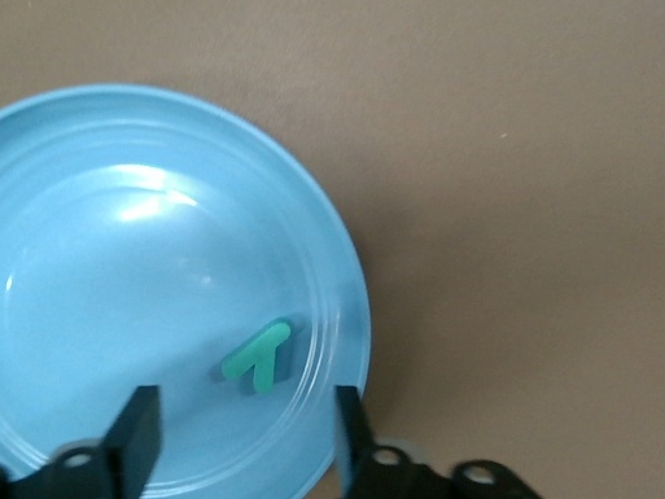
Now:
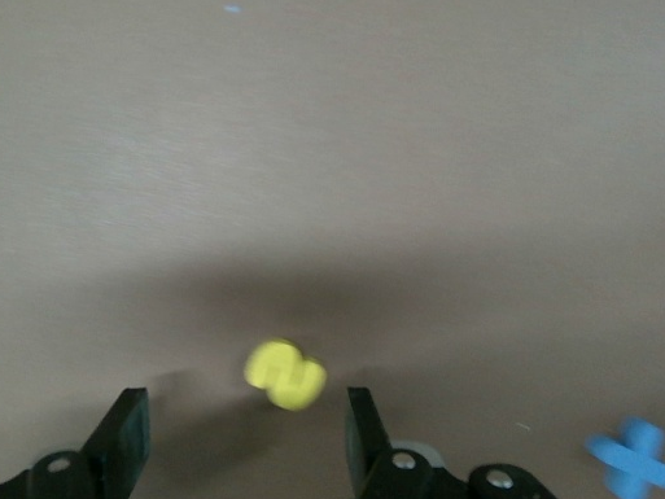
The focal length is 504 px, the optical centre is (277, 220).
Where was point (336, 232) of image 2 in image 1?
out of view
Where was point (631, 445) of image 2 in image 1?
out of view
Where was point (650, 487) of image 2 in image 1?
out of view
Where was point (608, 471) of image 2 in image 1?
out of view
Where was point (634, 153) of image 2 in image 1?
out of view
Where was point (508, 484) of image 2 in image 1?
on the gripper
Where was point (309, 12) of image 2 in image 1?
out of view
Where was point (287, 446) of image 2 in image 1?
out of view
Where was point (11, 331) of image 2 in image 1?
[658, 16]
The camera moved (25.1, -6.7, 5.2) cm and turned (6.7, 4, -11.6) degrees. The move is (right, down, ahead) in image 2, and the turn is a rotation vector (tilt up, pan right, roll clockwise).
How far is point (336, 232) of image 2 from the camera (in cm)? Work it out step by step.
In image 1: out of view, so can't triangulate
Estimated depth: about 18.4 cm
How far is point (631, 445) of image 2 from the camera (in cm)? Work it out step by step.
In image 1: out of view, so can't triangulate
Estimated depth: about 18.6 cm
